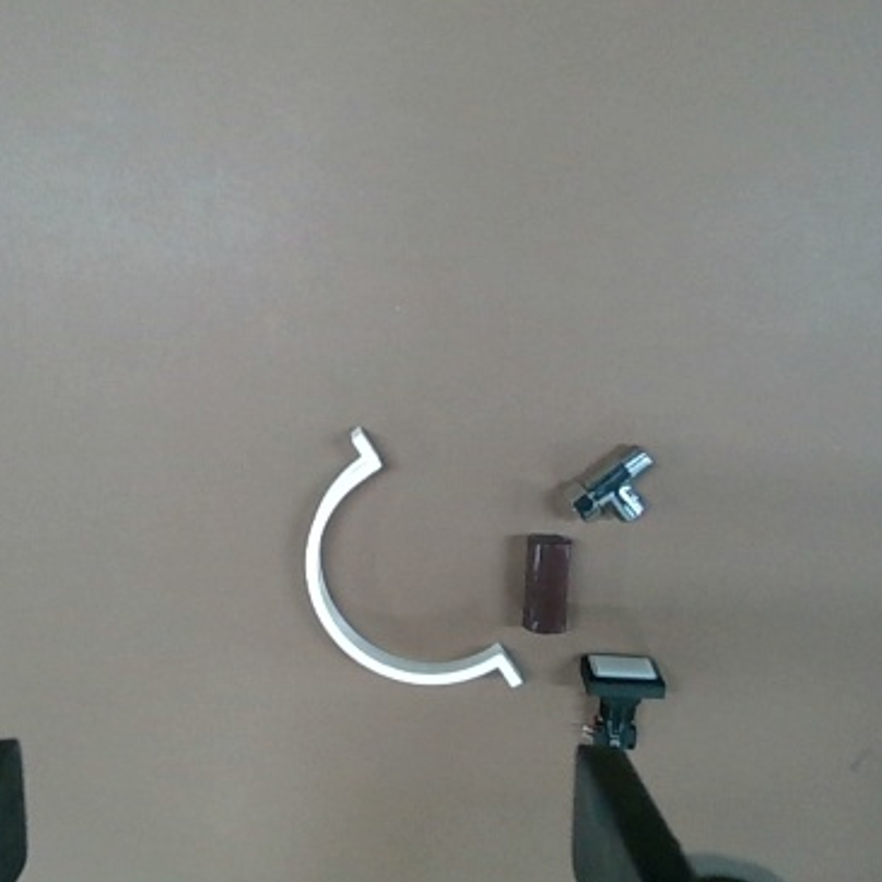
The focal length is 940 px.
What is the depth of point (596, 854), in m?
0.150
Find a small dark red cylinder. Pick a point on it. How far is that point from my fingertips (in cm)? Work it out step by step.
Where the fingertips would meet: pixel (298, 797), depth ≈ 16.4 cm
Small dark red cylinder: pixel (545, 608), depth ≈ 60.7 cm
Ahead = object depth - fingertip depth = 60.7 - 16.4 = 44.3 cm
Right of the fingertips ≈ 13.3 cm
Down from the fingertips ≈ 4.5 cm
Total distance = √(ahead² + right² + down²) = √(44.3² + 13.3² + 4.5²) = 46.5 cm
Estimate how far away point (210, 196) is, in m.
0.608
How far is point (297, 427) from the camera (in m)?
0.626
